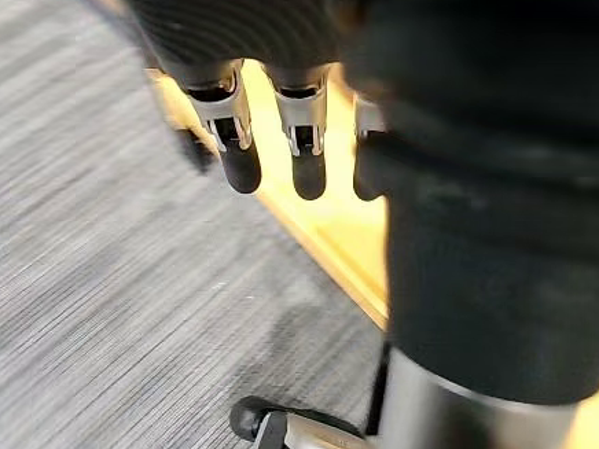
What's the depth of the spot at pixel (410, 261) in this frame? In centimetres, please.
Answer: About 8.1 centimetres.
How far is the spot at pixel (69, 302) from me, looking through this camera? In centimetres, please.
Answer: About 61.7 centimetres.
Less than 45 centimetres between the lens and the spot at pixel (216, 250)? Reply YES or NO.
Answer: NO.
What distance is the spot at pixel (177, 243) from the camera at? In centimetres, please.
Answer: About 64.7 centimetres.
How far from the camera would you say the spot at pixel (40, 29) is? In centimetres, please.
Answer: About 80.2 centimetres.
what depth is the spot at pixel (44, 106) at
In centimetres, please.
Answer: About 74.0 centimetres.
